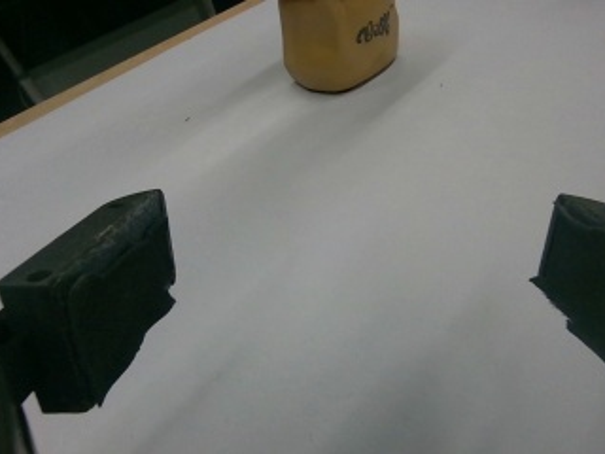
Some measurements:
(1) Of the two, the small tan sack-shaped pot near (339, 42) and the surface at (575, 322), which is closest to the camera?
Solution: the surface at (575, 322)
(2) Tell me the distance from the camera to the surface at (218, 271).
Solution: 186 mm
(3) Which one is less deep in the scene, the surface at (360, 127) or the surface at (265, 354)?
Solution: the surface at (265, 354)
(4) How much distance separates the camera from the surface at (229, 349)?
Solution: 156 mm
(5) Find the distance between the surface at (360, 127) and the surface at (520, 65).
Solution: 116 mm
